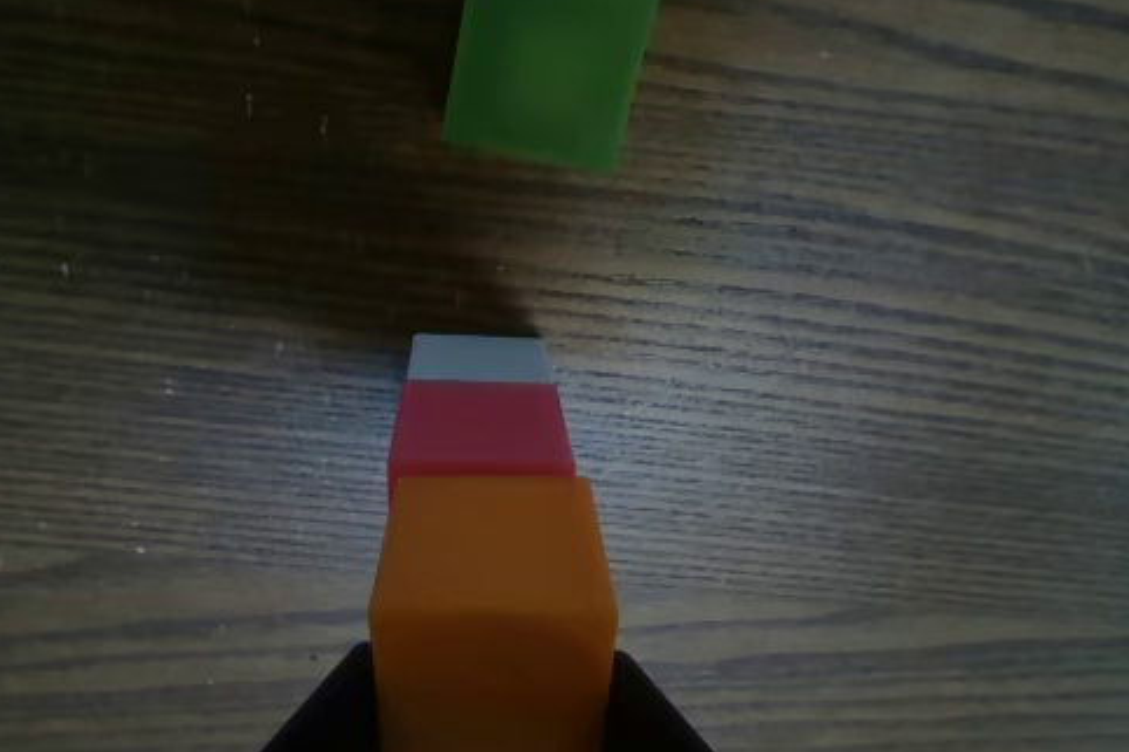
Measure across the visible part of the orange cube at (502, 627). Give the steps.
Physical size ≈ 2.5 cm
Edge pixels: (371, 627), (617, 627)
Size in the image = 617 − 371 = 246 px
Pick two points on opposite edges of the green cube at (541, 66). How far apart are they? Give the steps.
Physical size ≈ 2.5 cm
Edge pixels: (457, 51), (636, 83)
Size in the image = √((636 − 457)² + (83 − 51)²) = 182 px
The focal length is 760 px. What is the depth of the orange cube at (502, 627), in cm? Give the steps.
Depth = focal length × physical size ÷ size in the image = 760 × 2.5 ÷ 246 = 7.7 cm
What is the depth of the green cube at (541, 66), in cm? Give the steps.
Depth = focal length × physical size ÷ size in the image = 760 × 2.5 ÷ 182 = 10.4 cm
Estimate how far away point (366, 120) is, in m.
0.13
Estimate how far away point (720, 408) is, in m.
0.16
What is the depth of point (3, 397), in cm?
15.2
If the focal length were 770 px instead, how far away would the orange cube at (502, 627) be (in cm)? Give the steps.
Depth = focal length × physical size ÷ size in the image = 770 × 2.5 ÷ 246 = 7.8 cm
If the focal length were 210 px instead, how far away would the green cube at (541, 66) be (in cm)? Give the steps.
Depth = focal length × physical size ÷ size in the image = 210 × 2.5 ÷ 182 = 2.9 cm
